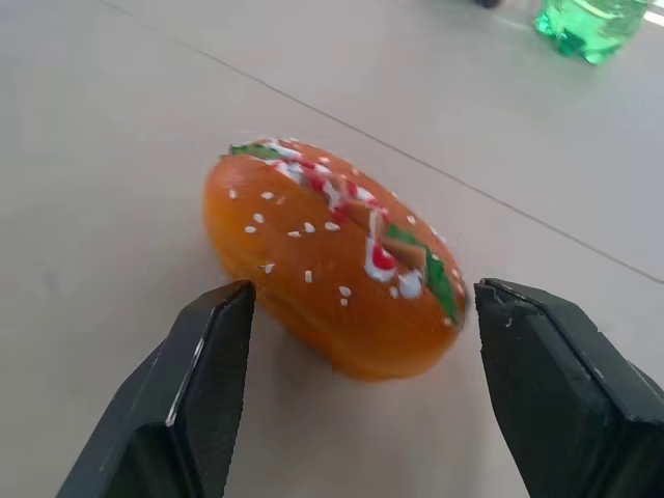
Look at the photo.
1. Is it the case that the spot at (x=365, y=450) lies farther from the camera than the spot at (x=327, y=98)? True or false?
false
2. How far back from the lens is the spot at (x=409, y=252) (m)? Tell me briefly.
The spot at (x=409, y=252) lies at roughly 0.098 metres from the camera.
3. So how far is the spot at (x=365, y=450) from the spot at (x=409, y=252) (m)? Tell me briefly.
Going straight from the spot at (x=365, y=450) to the spot at (x=409, y=252) covers 0.048 metres.
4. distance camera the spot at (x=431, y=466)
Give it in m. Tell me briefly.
From the lens, the spot at (x=431, y=466) is about 0.094 metres away.
